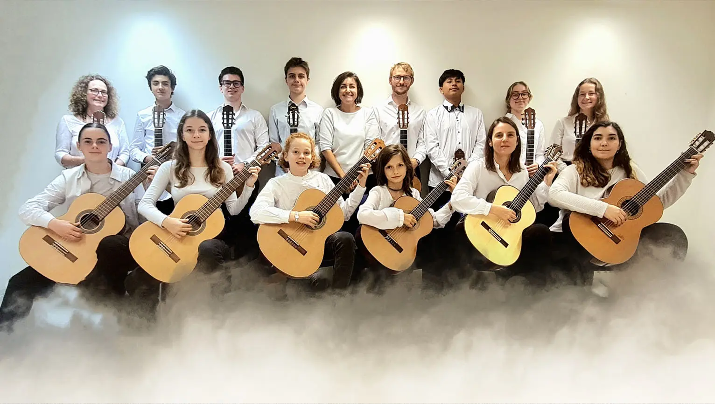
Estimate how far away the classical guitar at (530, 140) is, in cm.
228.5
